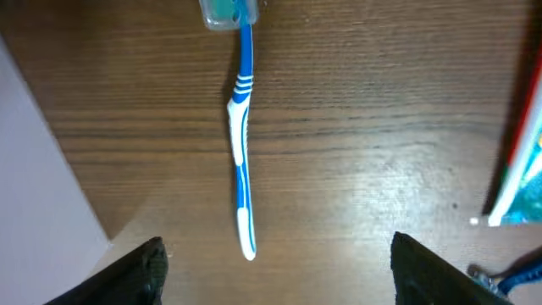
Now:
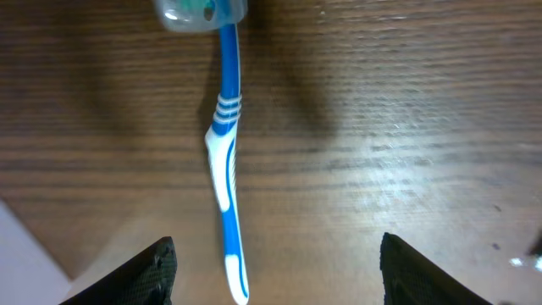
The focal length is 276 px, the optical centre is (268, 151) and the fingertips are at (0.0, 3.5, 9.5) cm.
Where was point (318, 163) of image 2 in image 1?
[309, 130]
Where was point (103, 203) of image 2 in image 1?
[145, 166]
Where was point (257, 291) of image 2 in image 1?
[263, 249]
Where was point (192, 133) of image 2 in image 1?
[216, 106]
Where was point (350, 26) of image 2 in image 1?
[326, 28]
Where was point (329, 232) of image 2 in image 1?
[320, 192]
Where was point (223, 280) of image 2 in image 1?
[235, 233]
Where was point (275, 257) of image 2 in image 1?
[277, 216]
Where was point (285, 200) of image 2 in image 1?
[285, 163]
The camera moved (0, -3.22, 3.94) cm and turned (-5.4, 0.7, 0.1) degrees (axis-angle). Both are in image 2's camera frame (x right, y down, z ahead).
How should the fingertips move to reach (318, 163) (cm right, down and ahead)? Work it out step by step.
Same point in image 1: (309, 130)
Lens distortion: small
Corrected for the turn = (309, 130) rotated by (5.4, -0.7, -0.1) degrees = (306, 104)
Disparity in y = 104 - 163 = -59 px
Pixels from centre = 104 - 151 = -47 px
Depth = (focal length * move down - pixels from centre * move ahead) / disparity = (276 * (-3.22) - (-47) * 3.94) / (-59) = (-888.72 - (-185.18)) / (-59) = -703.54 / (-59) = 11.9 cm
Right of the camera = (x - centre x) * depth / focal length = (318 - 268) * 11.9 / 276 = 2.2 cm
Down from the camera = (y - centre y) * depth / focal length = (163 - 151) * 11.9 / 276 = 0.5 cm
From the fingertips = (right, down, depth) - fingertips = (2.2, 0.5, 11.9) - (0.0, 3.5, 9.5) = (2.2, -3.0, 2.4) cm
Is that point where the fingertips would close? no
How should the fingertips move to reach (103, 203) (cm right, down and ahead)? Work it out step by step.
Same point in image 1: (145, 166)
Lens distortion: small
Corrected for the turn = (145, 166) rotated by (5.4, -0.7, -0.1) degrees = (141, 140)
Disparity in y = 140 - 203 = -63 px
Pixels from centre = 140 - 151 = -11 px
Depth = (focal length * move down - pixels from centre * move ahead) / disparity = (276 * (-3.22) - (-11) * 3.94) / (-63) = (-888.72 - (-43.34)) / (-63) = -845.38 / (-63) = 13.4 cm
Right of the camera = (x - centre x) * depth / focal length = (103 - 268) * 13.4 / 276 = -8.0 cm
Down from the camera = (y - centre y) * depth / focal length = (203 - 151) * 13.4 / 276 = 2.5 cm
From the fingertips = (right, down, depth) - fingertips = (-8.0, 2.5, 13.4) - (0.0, 3.5, 9.5) = (-8.0, -1.0, 3.9) cm
Is that point where the fingertips would close? no
